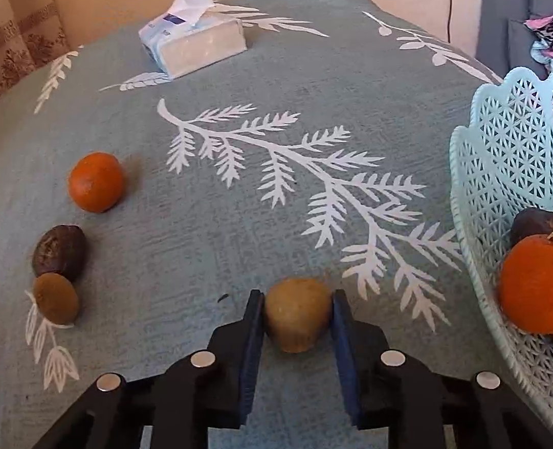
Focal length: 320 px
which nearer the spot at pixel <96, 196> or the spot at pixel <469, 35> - the spot at pixel <96, 196>
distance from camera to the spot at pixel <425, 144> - 18.4 centimeters
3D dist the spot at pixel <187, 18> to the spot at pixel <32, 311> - 30.3 centimeters
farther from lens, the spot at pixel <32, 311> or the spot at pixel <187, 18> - the spot at pixel <187, 18>
